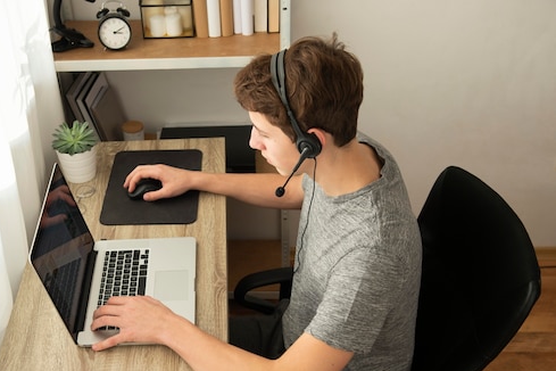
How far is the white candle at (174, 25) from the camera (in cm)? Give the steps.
Edge pixels: (173, 13), (173, 37)
Physical span ~ 7.0 cm
Span in the image = 37 - 13 = 24 px
Focal length ~ 690 px
Depth = focal length * physical span / span in the image = 690 * 7.0 / 24 = 201.2 cm
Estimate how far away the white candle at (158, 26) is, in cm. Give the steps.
Edge pixels: (157, 14), (157, 37)
Physical span ~ 6.7 cm
Span in the image = 37 - 14 = 23 px
Depth = focal length * physical span / span in the image = 690 * 6.7 / 23 = 201.0 cm
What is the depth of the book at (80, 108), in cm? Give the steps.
Edge pixels: (97, 72), (95, 133)
Physical span ~ 18.8 cm
Span in the image = sqrt((97 - 95)**2 + (133 - 72)**2) = 61 px
Depth = focal length * physical span / span in the image = 690 * 18.8 / 61 = 212.7 cm
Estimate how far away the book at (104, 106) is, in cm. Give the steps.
Edge pixels: (95, 76), (123, 140)
Physical span ~ 22.9 cm
Span in the image = sqrt((123 - 95)**2 + (140 - 76)**2) = 70 px
Depth = focal length * physical span / span in the image = 690 * 22.9 / 70 = 225.7 cm
